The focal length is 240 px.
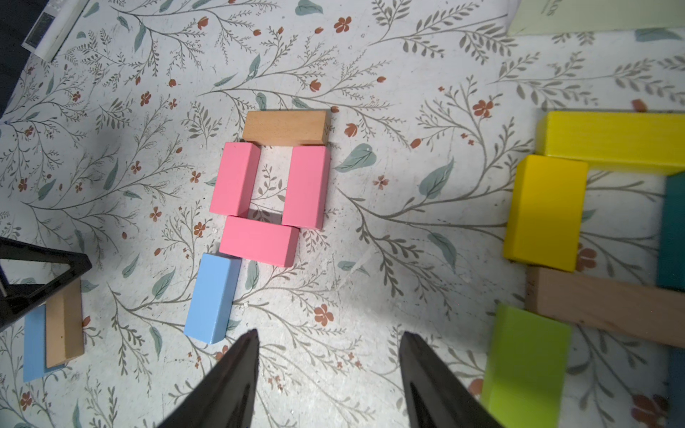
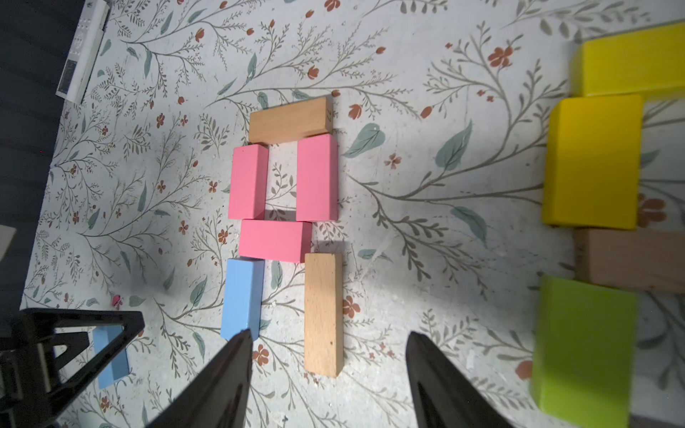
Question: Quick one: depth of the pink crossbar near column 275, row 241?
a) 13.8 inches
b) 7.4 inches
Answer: b) 7.4 inches

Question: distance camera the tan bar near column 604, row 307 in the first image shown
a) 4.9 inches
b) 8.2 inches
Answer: a) 4.9 inches

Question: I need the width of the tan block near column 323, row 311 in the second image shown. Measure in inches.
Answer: 1.1 inches.

